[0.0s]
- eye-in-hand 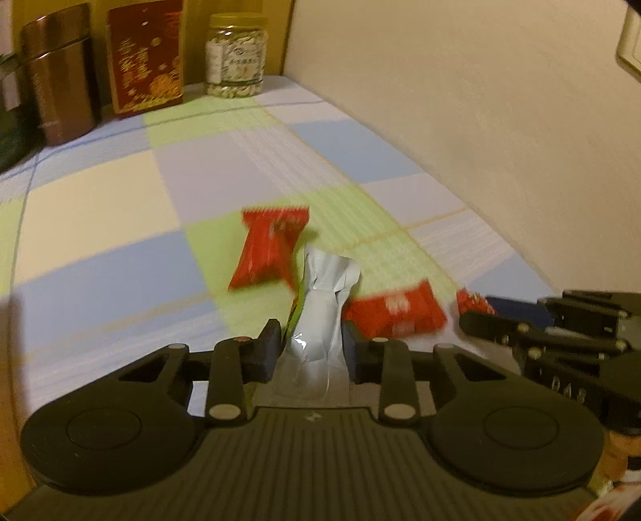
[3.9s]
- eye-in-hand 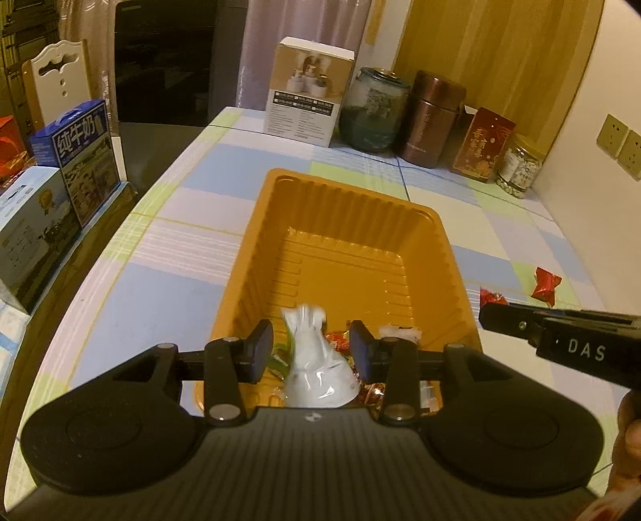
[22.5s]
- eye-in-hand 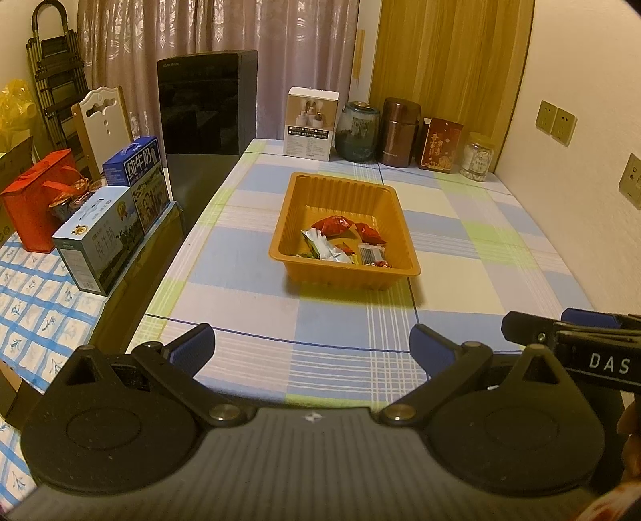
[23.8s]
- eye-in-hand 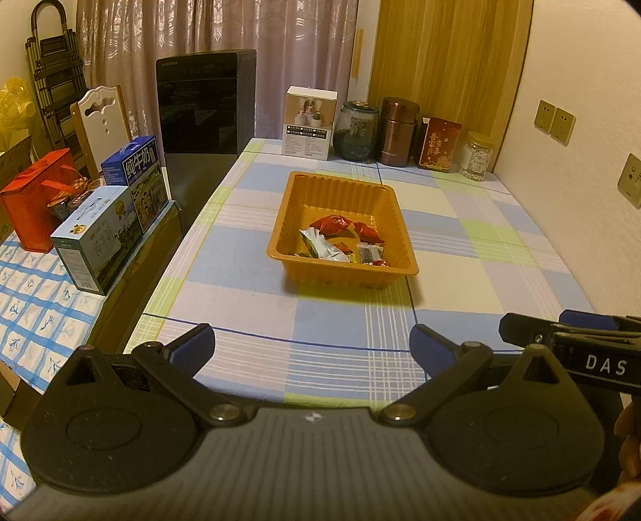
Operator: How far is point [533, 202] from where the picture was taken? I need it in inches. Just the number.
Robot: 28.1
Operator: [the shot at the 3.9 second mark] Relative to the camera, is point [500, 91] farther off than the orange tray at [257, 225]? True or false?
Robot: True
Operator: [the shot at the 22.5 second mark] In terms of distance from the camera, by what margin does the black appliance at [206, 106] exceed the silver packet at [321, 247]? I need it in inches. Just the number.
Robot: 16.7
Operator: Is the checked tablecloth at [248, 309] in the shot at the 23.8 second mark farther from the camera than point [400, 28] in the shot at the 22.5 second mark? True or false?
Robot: False
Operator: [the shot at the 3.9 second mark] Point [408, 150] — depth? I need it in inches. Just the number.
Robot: 23.1
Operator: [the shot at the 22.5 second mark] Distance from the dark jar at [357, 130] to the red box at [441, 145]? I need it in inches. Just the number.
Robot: 10.3
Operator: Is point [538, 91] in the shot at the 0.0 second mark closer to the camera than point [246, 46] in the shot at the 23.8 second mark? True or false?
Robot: True
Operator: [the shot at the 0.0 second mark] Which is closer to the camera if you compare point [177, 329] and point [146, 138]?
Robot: point [177, 329]
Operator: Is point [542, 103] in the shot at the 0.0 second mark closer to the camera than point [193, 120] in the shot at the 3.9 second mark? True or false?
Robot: True
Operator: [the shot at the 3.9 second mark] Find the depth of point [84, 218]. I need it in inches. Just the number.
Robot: 24.8
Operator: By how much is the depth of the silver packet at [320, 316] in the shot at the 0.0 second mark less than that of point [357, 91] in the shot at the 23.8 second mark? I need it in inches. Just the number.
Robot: 36.9
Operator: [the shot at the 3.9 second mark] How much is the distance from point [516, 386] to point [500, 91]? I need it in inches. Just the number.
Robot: 29.7
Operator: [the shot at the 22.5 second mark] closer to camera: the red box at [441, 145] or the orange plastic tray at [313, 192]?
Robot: orange plastic tray
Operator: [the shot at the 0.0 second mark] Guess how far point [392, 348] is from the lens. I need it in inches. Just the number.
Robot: 3.7
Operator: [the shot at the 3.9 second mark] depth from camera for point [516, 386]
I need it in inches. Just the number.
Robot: 2.4
